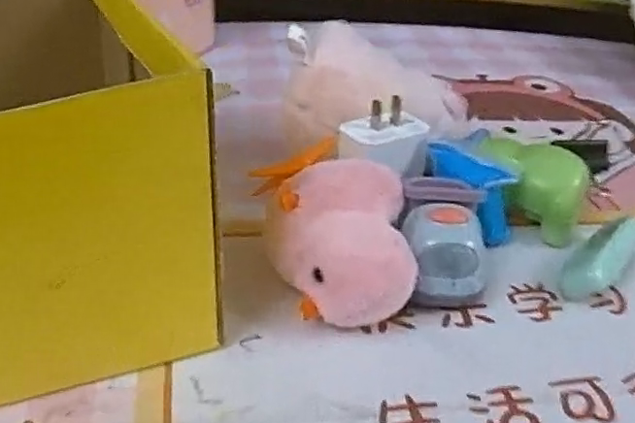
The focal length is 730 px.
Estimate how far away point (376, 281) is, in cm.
27.9
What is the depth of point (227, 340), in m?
0.298
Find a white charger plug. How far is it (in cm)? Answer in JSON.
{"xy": [383, 137], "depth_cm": 34.0}
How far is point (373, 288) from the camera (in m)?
0.280
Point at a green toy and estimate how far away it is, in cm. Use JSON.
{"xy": [545, 180], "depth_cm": 34.4}
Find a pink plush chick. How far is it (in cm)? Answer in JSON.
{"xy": [347, 247], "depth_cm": 28.0}
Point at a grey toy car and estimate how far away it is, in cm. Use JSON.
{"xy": [444, 250], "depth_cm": 29.6}
